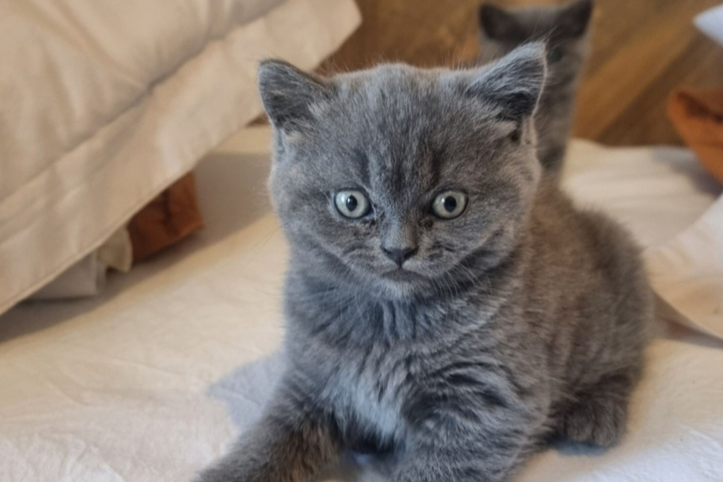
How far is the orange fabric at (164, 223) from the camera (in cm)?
34.4
